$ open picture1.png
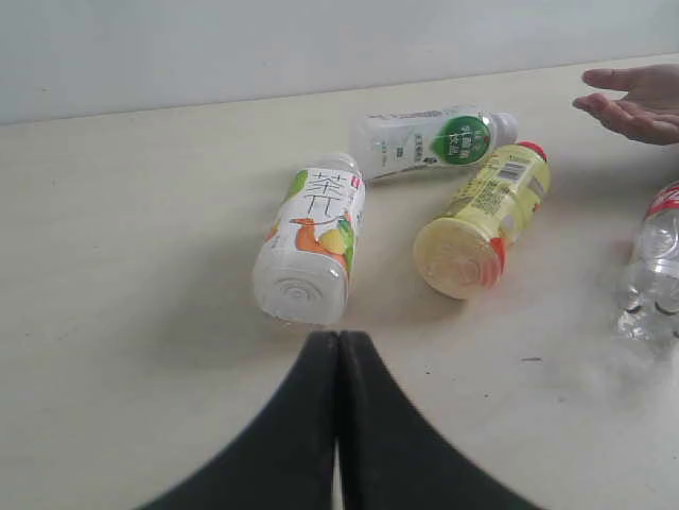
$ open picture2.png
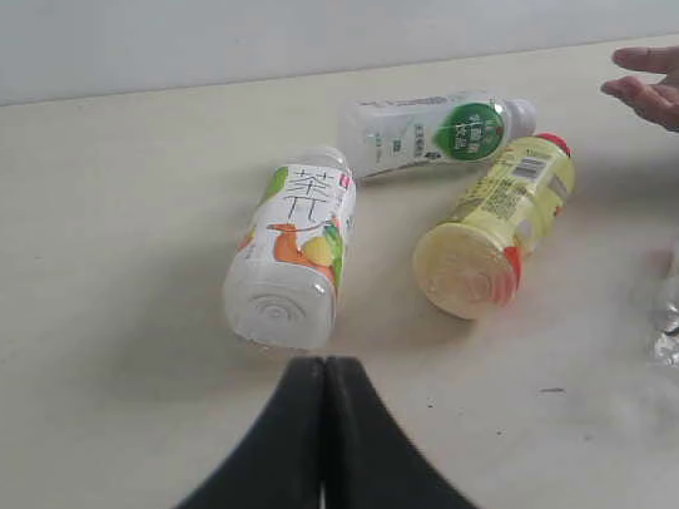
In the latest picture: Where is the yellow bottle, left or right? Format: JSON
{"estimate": "right"}
